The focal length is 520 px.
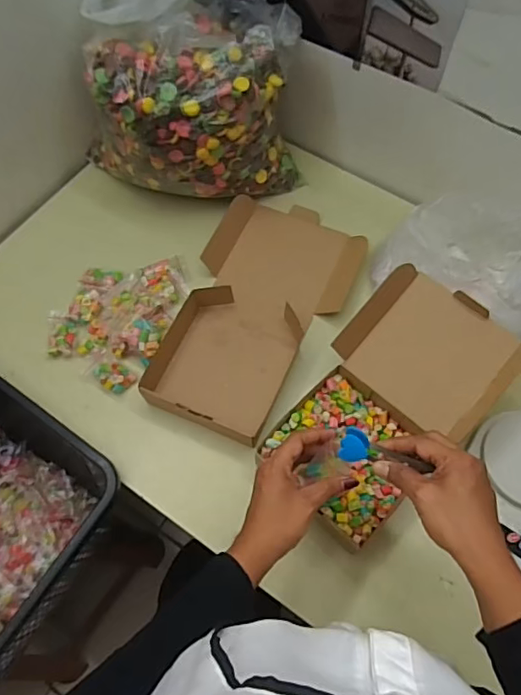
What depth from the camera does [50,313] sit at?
0.739 meters

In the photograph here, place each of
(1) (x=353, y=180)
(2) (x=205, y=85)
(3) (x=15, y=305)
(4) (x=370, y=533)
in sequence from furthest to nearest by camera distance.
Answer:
(1) (x=353, y=180), (3) (x=15, y=305), (2) (x=205, y=85), (4) (x=370, y=533)

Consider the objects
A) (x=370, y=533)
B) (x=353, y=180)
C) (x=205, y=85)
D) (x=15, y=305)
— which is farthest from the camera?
(x=353, y=180)

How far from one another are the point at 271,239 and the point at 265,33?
0.274 m

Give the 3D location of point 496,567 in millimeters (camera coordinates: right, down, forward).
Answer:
(177, 165, 392)

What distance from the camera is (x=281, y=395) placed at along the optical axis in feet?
2.180

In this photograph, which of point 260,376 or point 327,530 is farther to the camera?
point 260,376

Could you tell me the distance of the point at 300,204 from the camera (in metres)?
0.832

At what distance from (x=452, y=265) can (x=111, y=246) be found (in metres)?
0.518

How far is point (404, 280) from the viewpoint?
645 millimetres

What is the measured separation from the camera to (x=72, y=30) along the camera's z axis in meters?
0.725

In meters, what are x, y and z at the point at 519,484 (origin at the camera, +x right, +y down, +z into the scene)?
(0.300, 0.158, 0.605)

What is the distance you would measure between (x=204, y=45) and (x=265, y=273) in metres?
0.308

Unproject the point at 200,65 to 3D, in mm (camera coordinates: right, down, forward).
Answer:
(-75, -353, 654)

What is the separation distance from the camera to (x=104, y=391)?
693 millimetres

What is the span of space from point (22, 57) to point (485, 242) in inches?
25.80

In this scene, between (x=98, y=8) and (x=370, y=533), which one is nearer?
(x=370, y=533)

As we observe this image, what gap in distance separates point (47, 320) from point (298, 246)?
380 mm

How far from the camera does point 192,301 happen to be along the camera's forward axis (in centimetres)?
71.6

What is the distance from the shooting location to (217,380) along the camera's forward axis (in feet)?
2.289

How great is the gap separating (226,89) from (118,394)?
41.0 centimetres

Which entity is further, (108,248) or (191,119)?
(108,248)

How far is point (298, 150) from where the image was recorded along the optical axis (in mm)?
835
